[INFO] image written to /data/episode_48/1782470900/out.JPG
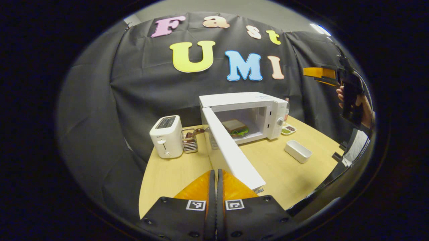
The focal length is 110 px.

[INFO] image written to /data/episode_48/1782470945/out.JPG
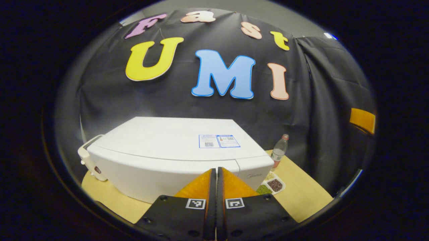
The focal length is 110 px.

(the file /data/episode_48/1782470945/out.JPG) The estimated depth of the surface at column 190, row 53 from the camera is 18 in.
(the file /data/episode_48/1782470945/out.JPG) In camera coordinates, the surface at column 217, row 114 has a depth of 23 in.
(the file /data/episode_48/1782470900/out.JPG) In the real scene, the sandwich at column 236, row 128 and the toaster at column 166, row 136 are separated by 15 in, point to point.
